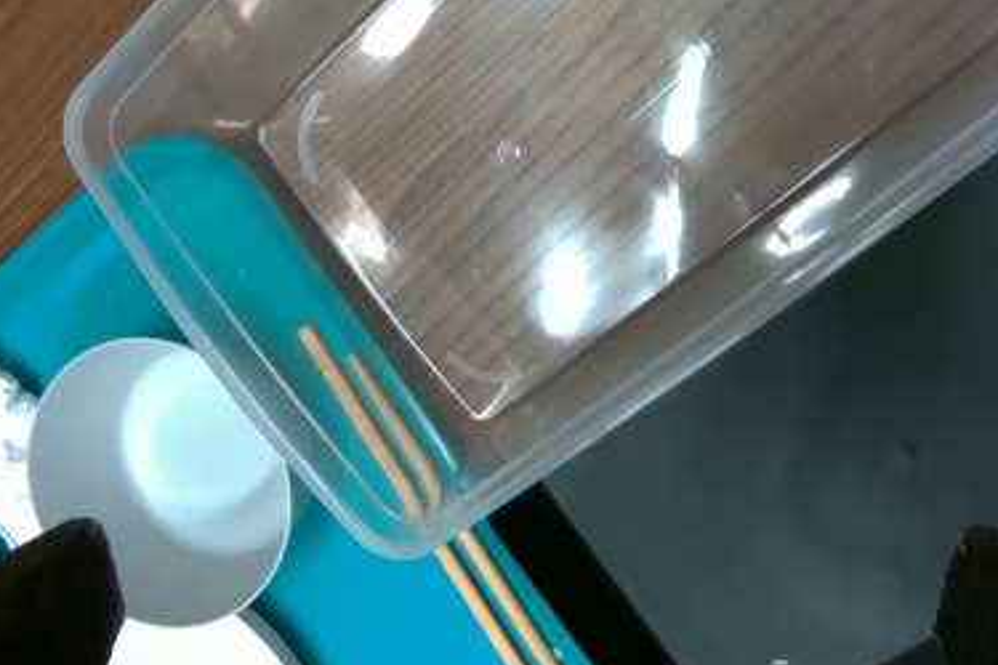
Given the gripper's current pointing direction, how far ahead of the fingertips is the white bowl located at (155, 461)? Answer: 234 mm.
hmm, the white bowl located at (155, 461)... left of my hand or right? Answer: Left.
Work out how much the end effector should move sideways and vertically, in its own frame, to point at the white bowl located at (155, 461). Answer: 164 mm to the left, 169 mm down.
